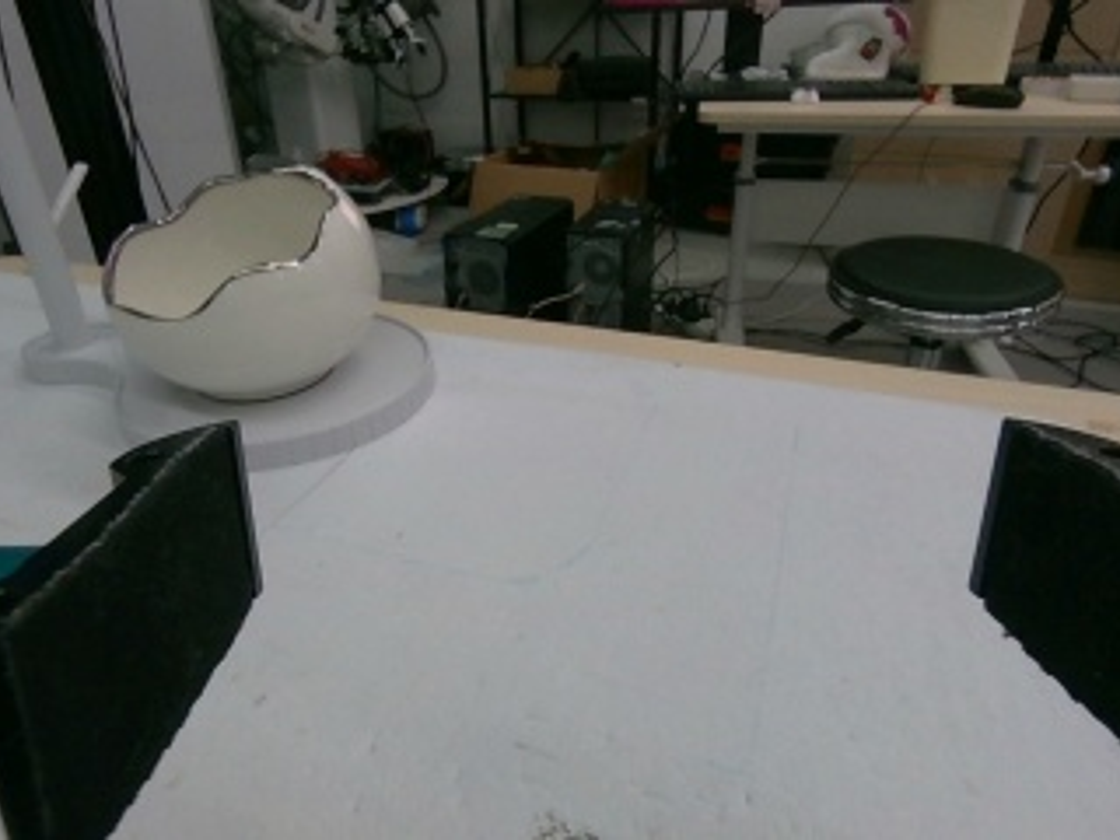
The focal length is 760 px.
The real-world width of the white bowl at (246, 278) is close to 0.13 metres.
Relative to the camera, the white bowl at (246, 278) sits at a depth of 0.33 metres.
